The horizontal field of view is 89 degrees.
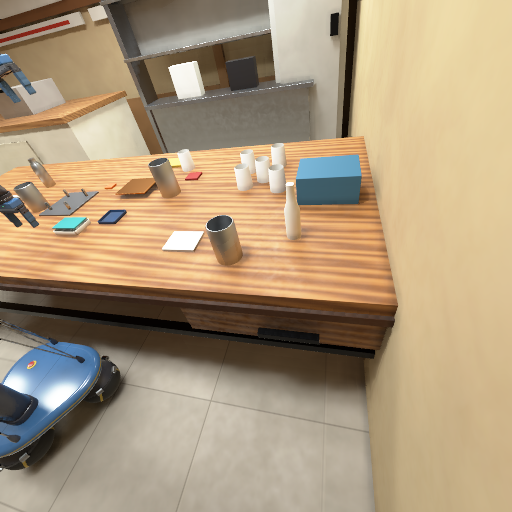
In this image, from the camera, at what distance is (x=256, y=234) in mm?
1144

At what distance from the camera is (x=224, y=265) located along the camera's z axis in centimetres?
103.1

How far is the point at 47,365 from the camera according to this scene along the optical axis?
4.687 ft

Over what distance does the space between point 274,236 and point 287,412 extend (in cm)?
90.4

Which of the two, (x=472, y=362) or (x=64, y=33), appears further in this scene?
(x=64, y=33)

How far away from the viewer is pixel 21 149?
3.009m

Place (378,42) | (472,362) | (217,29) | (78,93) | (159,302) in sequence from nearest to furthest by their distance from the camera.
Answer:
(472,362), (159,302), (378,42), (217,29), (78,93)

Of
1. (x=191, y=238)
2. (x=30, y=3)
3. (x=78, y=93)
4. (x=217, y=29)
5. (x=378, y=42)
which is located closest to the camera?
(x=191, y=238)

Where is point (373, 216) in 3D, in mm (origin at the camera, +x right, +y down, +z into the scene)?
(503, -169, 1100)

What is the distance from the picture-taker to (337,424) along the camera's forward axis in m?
1.234

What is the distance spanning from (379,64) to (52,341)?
2.291m

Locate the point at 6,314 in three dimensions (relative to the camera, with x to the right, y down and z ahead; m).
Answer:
(-2.125, 0.498, 2.190)

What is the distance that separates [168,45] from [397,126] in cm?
349.4

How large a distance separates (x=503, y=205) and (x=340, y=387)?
1.283 metres

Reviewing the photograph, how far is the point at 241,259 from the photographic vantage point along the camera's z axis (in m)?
1.040

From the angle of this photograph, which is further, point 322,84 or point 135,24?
point 135,24

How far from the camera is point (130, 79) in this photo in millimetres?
3798

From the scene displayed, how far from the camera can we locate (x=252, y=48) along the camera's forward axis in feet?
10.605

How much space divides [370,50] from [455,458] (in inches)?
77.05

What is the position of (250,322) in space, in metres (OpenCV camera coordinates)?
(-0.023, 0.282, 1.089)

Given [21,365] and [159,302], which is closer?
[159,302]

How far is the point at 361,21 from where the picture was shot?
212.5 centimetres

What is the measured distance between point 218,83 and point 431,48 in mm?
3698
